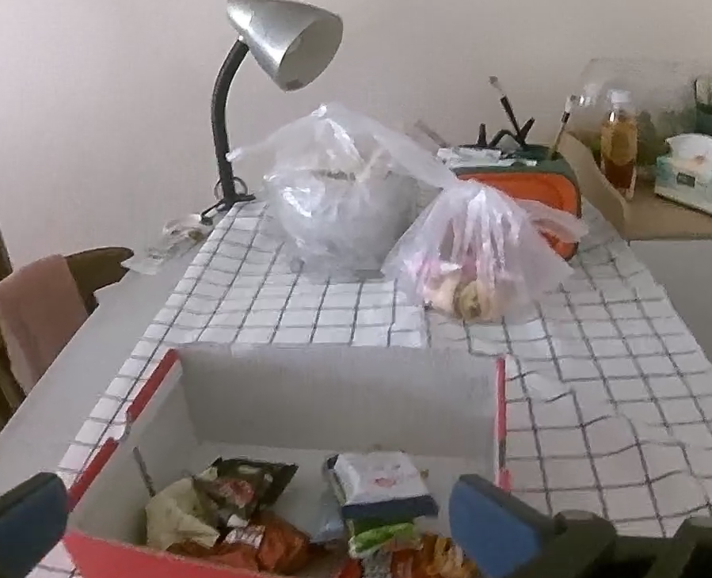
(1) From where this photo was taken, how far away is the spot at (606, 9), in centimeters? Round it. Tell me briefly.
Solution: Close to 97 cm.
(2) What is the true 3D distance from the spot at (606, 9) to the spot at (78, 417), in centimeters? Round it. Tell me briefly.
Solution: I get 112 cm.
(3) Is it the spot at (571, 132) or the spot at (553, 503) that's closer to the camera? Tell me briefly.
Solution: The spot at (553, 503), I think.
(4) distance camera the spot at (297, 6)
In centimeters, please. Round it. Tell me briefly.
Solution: Its depth is about 78 cm.
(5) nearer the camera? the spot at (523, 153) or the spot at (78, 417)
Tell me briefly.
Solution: The spot at (78, 417) is closest.
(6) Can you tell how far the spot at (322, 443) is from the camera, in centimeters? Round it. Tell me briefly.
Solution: Maybe 51 cm.
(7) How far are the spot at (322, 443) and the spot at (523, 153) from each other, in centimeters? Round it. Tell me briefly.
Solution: ~49 cm
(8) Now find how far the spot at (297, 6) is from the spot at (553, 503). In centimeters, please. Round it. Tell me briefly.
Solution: About 71 cm.
